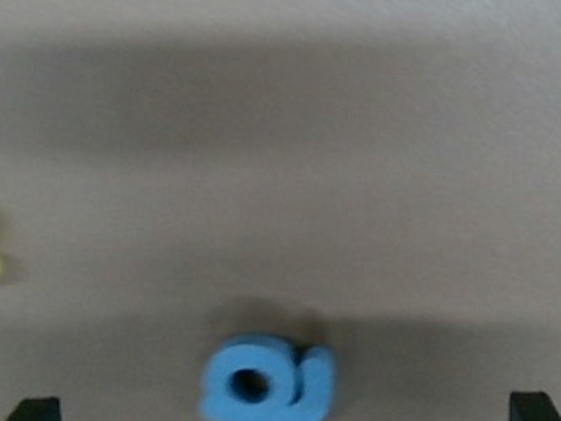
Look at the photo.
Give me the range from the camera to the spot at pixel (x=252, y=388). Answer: About 20.9 cm.
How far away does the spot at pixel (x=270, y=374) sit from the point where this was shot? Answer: About 20.1 cm.
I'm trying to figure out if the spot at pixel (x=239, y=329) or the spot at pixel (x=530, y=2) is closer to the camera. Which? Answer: The spot at pixel (x=530, y=2).
